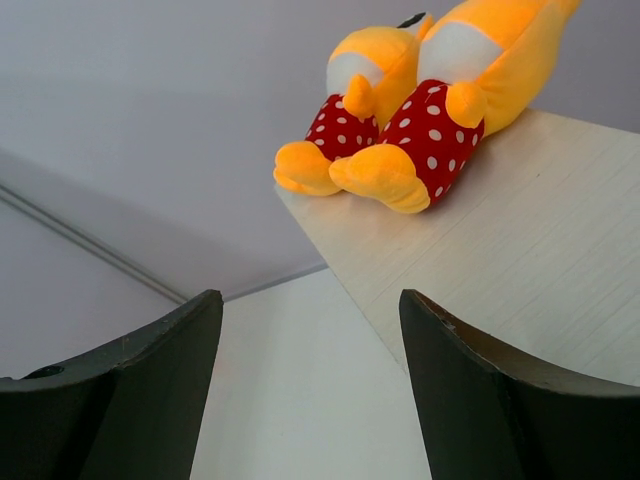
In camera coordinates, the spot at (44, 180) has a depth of 0.826 metres.
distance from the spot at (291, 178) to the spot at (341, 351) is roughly 0.464 metres
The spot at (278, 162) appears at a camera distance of 0.341 metres.
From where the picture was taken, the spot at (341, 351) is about 0.728 metres away.
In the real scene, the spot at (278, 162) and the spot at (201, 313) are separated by 0.237 metres, point to point.
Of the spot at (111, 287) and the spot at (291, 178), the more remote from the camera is the spot at (111, 287).
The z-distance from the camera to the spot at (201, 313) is 0.123 metres.
